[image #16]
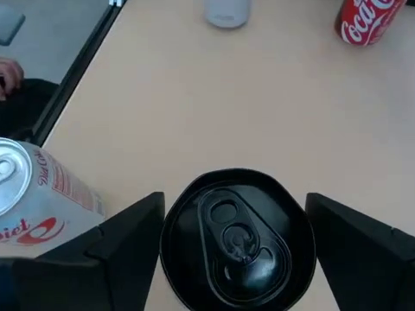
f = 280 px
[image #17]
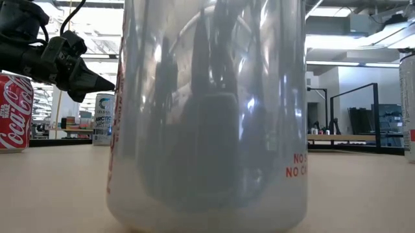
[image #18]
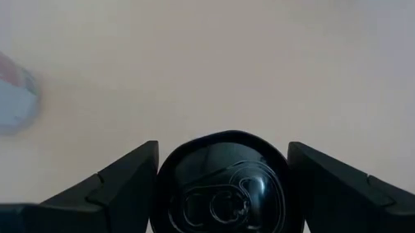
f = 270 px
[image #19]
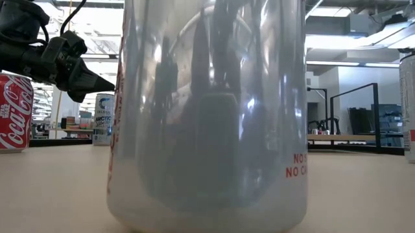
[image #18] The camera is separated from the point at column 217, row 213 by 88 mm.
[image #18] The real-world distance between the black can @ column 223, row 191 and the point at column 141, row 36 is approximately 228 mm.
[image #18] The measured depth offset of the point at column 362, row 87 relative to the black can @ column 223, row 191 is 207 mm.
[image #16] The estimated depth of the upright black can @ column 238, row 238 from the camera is 92 mm.
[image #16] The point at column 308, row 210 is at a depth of 102 mm.
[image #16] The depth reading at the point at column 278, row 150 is 309 mm.
